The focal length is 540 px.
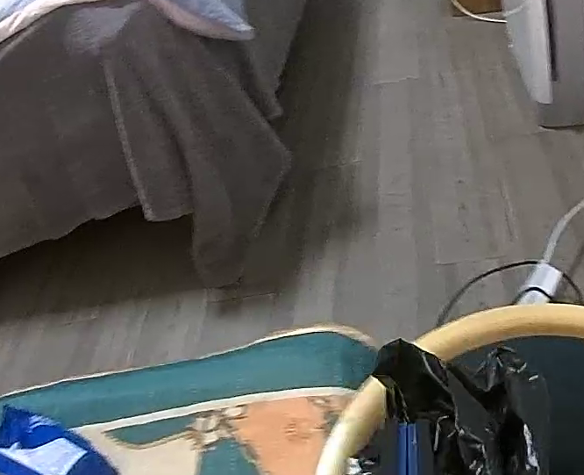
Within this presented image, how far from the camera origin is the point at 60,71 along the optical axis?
2.391ft

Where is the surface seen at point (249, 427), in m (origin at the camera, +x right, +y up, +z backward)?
(-0.033, -0.132, -0.368)

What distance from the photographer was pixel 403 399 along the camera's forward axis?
0.440 feet

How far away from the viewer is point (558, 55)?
80.3 centimetres

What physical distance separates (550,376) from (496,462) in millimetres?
262

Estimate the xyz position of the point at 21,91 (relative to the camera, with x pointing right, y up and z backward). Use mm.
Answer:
(-438, 238, -763)

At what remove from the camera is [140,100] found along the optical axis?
0.711 metres

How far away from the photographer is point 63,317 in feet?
3.203

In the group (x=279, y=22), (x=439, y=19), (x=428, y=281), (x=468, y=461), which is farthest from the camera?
(x=439, y=19)

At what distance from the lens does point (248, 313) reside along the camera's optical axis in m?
0.805

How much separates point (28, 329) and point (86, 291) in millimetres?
155

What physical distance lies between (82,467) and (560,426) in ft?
1.230

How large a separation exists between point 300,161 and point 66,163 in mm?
457

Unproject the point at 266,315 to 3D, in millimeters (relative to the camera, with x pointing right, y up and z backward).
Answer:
(-39, -113, -792)

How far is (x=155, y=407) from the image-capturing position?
41.0 centimetres

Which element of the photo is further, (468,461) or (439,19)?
(439,19)

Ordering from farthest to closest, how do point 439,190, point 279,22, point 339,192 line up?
point 279,22
point 339,192
point 439,190

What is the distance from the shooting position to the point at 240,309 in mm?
818

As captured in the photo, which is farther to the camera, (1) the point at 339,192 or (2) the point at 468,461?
(1) the point at 339,192

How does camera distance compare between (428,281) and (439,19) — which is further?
(439,19)

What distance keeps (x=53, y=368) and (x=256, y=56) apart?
671 mm

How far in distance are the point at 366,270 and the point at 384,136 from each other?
360mm

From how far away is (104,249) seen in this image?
1.089 metres
